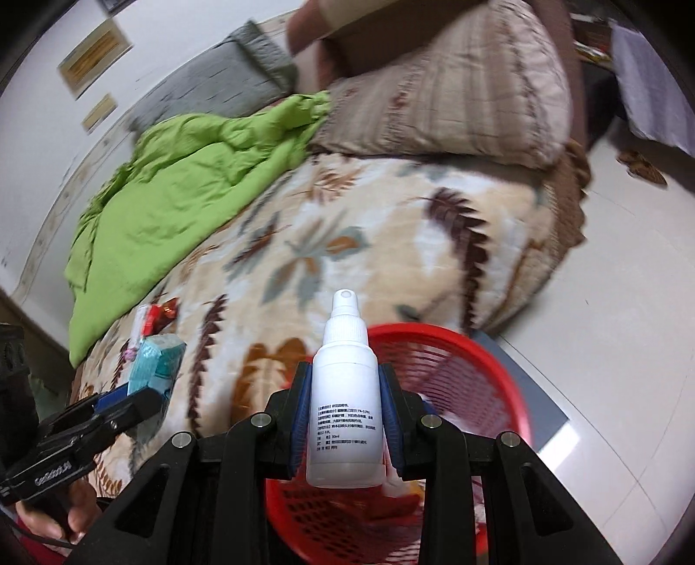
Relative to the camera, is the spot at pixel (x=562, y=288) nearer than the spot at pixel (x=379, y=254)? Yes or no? no
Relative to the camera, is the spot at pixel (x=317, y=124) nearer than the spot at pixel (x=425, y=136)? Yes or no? no
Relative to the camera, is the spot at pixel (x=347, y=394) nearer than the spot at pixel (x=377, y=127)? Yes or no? yes
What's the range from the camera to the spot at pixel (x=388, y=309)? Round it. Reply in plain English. That's 26 centimeters.
